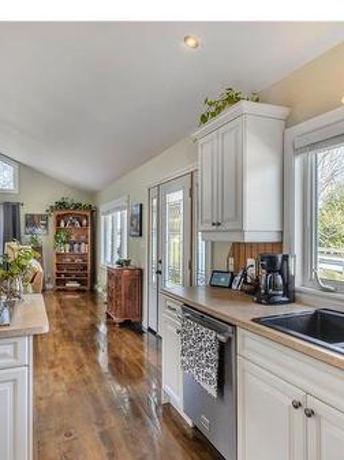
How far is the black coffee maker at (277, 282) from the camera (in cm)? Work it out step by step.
Opposite edges: (275, 254), (275, 304)
Real size ≈ 31.4 cm
Size in pixels = 304 − 254 = 50 px
Focal length ≈ 330 px
Distance from the camera = focal length × real size ÷ size in pixels = 330 × 31.4 ÷ 50 = 207.2 cm
